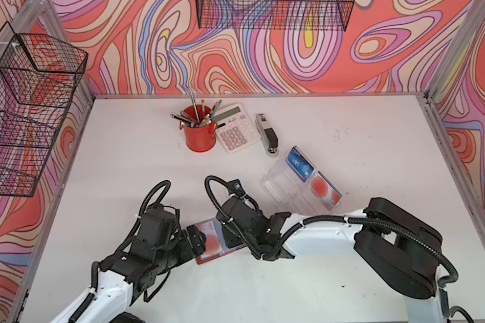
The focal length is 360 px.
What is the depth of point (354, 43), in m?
1.142
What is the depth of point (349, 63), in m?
1.198
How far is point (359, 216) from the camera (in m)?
0.546
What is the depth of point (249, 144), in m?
1.100
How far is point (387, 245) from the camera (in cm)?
50.1
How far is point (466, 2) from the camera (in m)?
1.035
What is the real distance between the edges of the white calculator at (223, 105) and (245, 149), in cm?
16.0
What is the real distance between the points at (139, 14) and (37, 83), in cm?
37.8
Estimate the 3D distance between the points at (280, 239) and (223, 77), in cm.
71.4
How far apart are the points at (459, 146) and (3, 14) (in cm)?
132.2
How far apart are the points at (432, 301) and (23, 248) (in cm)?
92.0
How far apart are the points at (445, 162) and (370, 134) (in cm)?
22.9
